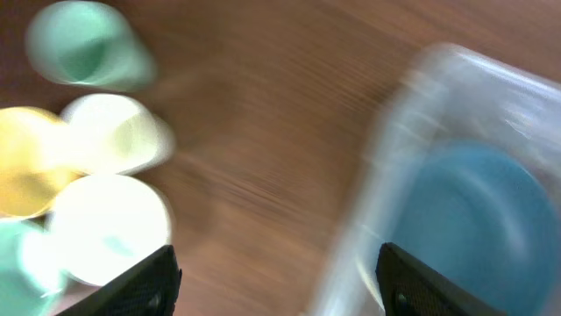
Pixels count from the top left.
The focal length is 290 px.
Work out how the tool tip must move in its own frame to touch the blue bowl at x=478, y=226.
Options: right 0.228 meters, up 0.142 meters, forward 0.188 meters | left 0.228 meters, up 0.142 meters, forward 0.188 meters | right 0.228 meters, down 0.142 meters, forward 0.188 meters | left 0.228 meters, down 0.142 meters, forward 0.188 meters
right 0.228 meters, down 0.142 meters, forward 0.188 meters
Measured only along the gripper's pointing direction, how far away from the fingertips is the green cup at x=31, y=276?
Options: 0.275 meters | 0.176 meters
0.176 meters
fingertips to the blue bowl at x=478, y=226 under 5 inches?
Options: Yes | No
No
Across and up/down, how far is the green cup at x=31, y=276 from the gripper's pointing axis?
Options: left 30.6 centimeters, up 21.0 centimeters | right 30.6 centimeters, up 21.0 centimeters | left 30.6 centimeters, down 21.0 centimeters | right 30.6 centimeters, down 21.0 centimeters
left 30.6 centimeters, down 21.0 centimeters
